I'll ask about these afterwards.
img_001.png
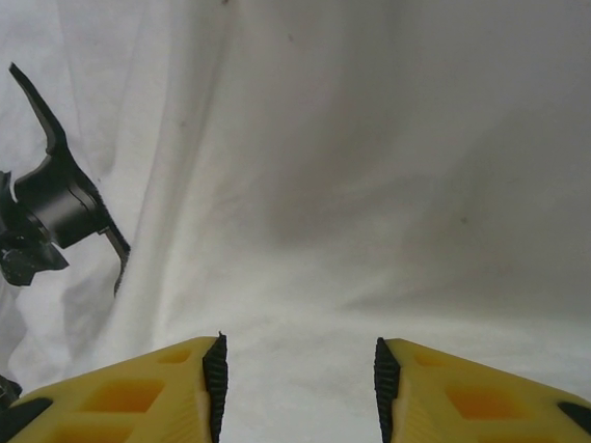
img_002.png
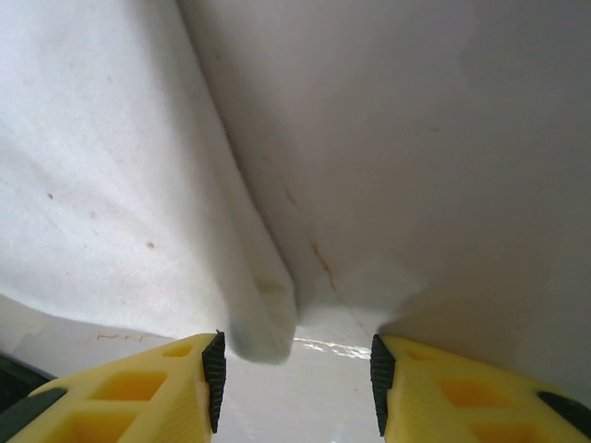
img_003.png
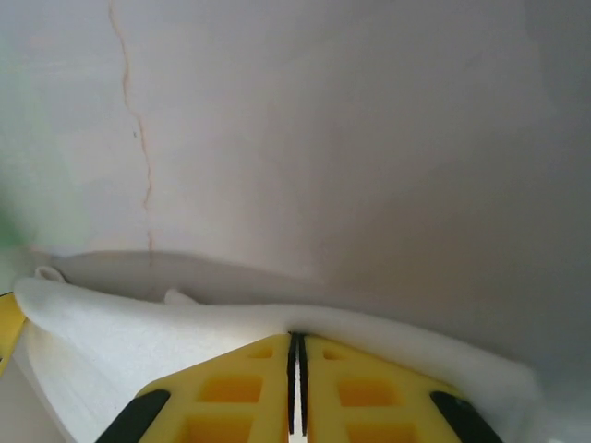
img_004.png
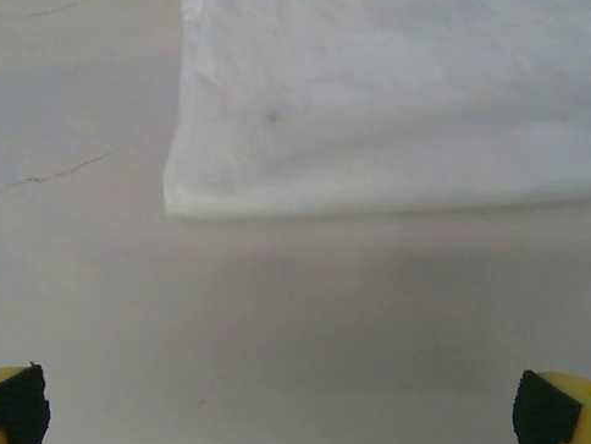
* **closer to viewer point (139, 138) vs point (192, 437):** point (192, 437)
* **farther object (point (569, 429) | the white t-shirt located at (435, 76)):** white t-shirt located at (435, 76)
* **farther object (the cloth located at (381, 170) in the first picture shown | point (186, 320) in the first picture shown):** point (186, 320) in the first picture shown
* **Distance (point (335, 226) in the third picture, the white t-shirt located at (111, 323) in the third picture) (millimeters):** 128
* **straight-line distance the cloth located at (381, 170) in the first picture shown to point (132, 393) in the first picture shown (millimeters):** 77
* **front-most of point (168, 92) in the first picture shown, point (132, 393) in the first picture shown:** point (132, 393) in the first picture shown
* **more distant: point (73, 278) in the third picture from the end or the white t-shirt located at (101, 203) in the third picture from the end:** point (73, 278) in the third picture from the end
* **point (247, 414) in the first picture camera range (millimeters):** 163
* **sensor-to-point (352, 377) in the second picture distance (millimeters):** 102
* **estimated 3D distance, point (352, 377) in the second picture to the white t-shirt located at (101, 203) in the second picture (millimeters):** 99
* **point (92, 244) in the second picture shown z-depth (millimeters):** 140
